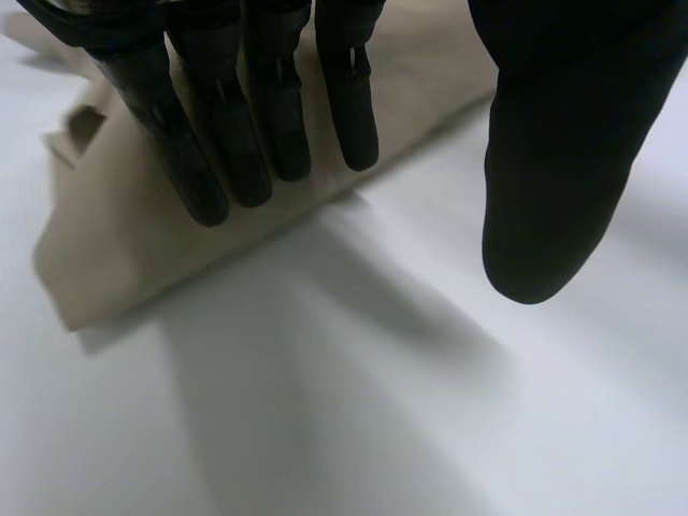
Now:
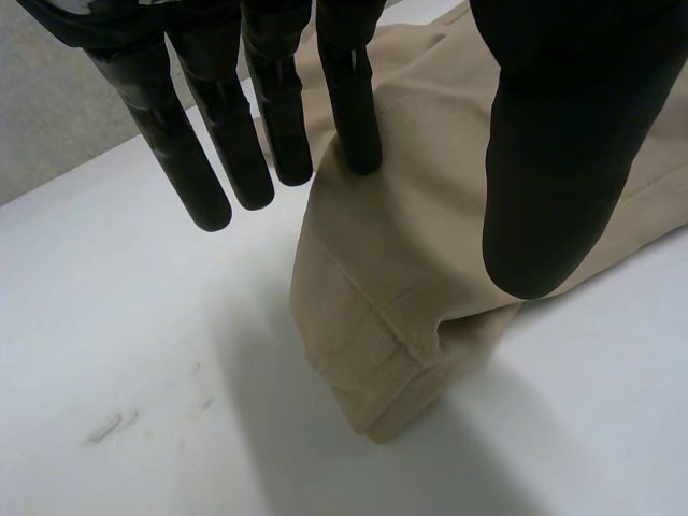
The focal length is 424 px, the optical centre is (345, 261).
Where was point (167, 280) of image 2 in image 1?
out of view
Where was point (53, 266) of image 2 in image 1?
out of view
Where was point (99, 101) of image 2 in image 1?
out of view
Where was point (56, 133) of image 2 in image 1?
out of view
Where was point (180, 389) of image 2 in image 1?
out of view
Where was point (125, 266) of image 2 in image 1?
out of view
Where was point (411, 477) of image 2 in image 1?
[72, 321]
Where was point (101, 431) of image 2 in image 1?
out of view
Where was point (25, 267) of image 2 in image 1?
out of view
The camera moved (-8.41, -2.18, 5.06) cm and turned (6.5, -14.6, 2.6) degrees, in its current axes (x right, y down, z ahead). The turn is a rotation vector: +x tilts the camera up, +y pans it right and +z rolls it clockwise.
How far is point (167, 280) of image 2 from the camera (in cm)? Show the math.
Same point in image 1: out of view, so can't triangulate
Estimated depth: about 27.8 cm
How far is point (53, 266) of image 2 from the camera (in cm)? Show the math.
Same point in image 1: out of view, so can't triangulate
Estimated depth: about 37.0 cm
